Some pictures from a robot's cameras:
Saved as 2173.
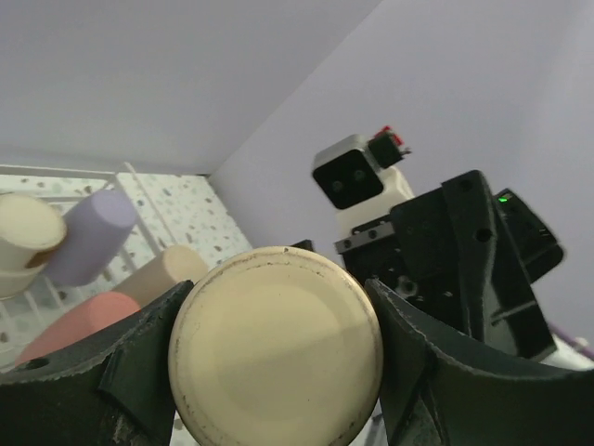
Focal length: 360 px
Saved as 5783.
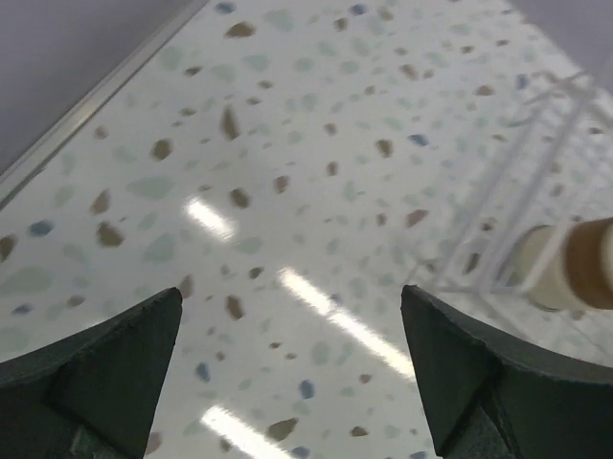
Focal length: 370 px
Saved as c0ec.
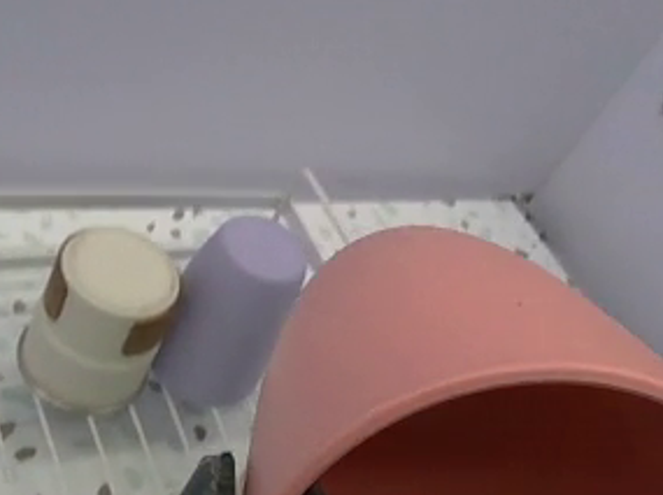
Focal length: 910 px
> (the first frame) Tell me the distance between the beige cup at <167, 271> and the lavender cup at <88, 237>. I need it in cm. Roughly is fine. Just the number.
10
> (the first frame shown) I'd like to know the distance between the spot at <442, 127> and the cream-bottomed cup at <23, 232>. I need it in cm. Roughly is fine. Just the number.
72
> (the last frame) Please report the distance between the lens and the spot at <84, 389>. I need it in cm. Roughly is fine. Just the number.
49
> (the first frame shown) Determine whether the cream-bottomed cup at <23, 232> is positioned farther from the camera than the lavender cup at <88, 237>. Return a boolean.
false
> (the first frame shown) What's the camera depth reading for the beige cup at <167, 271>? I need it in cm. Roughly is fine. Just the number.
37
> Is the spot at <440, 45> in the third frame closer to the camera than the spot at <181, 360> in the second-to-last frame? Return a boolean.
false
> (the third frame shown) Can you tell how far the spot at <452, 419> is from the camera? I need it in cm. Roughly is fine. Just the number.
20
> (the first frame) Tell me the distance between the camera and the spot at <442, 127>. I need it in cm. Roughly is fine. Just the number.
75
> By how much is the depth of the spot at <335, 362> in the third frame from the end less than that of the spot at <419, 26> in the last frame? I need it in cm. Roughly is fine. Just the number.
64
